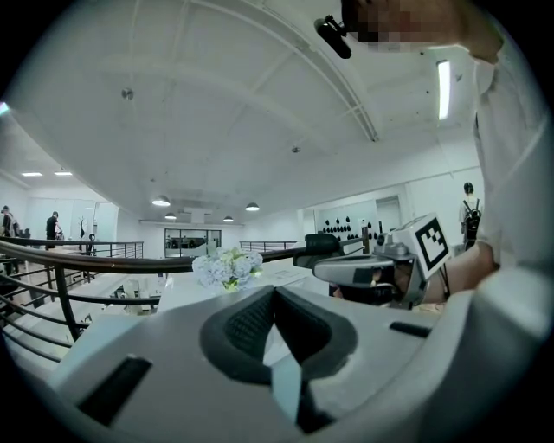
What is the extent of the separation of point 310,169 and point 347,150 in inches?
50.07

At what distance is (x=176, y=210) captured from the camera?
5.153 meters

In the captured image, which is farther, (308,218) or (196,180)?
(308,218)

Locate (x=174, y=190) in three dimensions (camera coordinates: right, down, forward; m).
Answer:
(-4.000, -1.147, 4.286)

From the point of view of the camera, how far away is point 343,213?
5014 millimetres

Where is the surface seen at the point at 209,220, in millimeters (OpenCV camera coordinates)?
(-3214, 14, 5899)

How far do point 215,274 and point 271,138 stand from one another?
335.7cm

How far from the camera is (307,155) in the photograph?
11.829 ft

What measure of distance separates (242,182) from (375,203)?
504.8cm

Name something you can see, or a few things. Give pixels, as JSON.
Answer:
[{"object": "curved black railing", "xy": [86, 257]}]

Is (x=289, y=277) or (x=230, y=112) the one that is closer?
(x=289, y=277)

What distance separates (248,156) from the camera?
344.4cm

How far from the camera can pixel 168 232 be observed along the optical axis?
511.3 centimetres

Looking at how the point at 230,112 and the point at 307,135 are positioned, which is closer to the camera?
the point at 230,112

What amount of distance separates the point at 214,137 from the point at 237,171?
5.166ft

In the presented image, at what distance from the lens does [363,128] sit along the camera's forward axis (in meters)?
2.181

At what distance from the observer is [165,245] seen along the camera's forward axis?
4.976m

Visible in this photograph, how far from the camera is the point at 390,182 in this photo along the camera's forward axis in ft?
7.902
